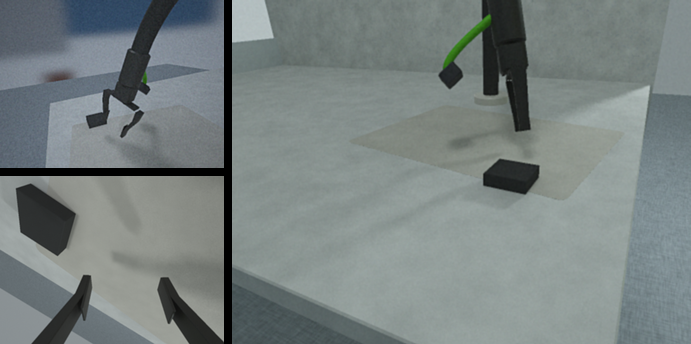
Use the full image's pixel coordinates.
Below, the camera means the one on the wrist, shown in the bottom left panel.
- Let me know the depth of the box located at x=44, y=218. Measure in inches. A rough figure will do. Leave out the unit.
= 6
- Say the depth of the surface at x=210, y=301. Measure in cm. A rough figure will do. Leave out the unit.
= 16
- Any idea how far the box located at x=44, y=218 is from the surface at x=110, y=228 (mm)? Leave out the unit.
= 72
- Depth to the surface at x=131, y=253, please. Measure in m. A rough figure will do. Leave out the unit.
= 0.16
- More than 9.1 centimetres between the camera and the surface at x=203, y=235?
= Yes.
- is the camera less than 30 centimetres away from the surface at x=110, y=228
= Yes.
